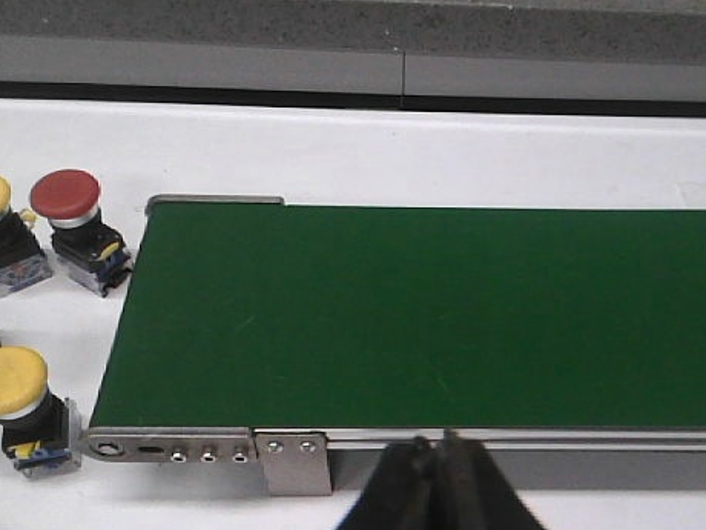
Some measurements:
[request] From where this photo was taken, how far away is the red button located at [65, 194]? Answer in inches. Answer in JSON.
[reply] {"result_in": 17.0}
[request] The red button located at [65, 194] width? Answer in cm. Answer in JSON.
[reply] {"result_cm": 3.6}
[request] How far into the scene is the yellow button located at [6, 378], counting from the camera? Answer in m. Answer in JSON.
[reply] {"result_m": 0.358}
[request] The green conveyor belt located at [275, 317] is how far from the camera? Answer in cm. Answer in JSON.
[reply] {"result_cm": 39.5}
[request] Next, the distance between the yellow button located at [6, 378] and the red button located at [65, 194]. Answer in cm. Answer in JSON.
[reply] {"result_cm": 12.3}
